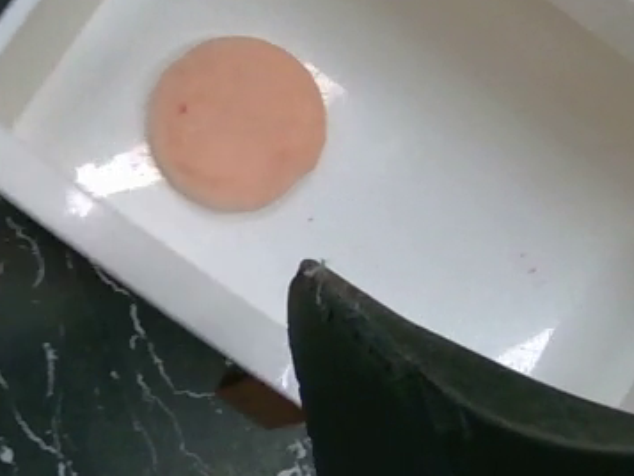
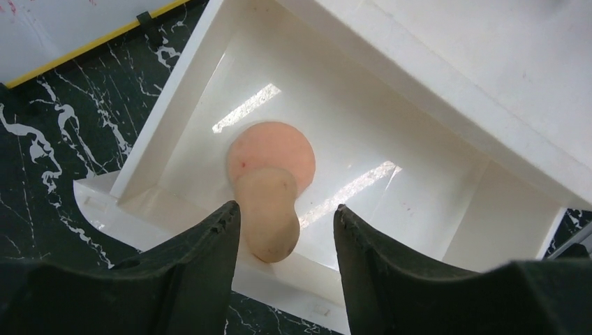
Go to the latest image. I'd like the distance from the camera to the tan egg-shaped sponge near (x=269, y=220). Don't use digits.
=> Seven inches.
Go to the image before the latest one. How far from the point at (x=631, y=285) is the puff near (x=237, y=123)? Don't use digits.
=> Six inches.
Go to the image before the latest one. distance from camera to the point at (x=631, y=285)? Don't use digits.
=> Twelve inches.
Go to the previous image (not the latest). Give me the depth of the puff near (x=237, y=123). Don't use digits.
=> Ten inches.
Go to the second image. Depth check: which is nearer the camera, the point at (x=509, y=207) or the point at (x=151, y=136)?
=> The point at (x=151, y=136).
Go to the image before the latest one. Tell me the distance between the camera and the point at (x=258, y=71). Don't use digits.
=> Ten inches.
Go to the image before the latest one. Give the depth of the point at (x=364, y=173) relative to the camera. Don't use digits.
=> Eleven inches.
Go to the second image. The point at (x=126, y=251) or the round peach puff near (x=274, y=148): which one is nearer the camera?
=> The round peach puff near (x=274, y=148).
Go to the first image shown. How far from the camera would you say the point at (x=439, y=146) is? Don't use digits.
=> Eleven inches.
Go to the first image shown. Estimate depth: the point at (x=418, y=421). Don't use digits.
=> Four inches.
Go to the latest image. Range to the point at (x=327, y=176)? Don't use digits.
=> Nine inches.
